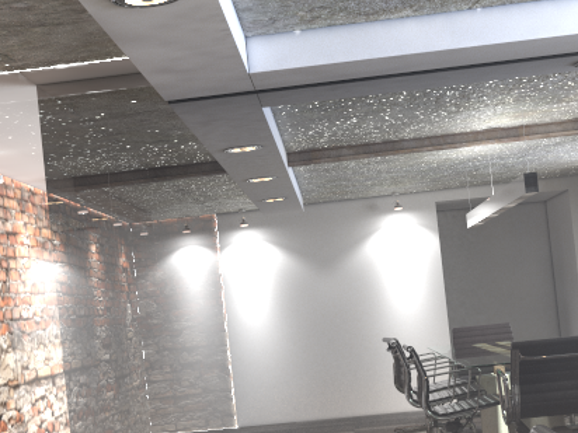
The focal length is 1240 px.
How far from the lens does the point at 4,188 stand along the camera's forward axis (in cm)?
442

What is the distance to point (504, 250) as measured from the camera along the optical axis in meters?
4.99

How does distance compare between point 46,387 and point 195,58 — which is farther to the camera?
point 46,387

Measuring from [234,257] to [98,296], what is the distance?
1.90ft

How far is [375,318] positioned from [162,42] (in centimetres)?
158

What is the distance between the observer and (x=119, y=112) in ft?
16.7

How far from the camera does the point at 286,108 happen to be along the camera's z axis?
5063 millimetres

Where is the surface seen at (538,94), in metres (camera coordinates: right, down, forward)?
(0.98, -0.48, 5.02)

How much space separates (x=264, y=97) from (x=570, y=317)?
4.91ft

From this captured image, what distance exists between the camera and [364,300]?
197 inches

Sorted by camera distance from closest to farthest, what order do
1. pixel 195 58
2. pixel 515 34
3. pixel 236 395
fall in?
pixel 195 58 < pixel 515 34 < pixel 236 395

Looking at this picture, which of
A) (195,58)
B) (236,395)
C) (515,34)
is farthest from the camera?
(236,395)

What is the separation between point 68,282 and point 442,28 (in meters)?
1.80

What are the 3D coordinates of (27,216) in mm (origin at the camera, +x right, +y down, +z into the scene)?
(-998, 0, 4700)

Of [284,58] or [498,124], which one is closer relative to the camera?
[284,58]

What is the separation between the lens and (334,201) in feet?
16.5

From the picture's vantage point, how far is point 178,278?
16.5 ft

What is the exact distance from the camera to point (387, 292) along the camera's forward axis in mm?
4991

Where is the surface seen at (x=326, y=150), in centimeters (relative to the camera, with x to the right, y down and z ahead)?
(15, -26, 504)

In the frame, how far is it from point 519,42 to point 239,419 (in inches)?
71.7

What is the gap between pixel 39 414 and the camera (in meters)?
4.54

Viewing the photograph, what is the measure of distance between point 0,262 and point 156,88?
3.15 feet

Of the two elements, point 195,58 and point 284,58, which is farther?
point 284,58
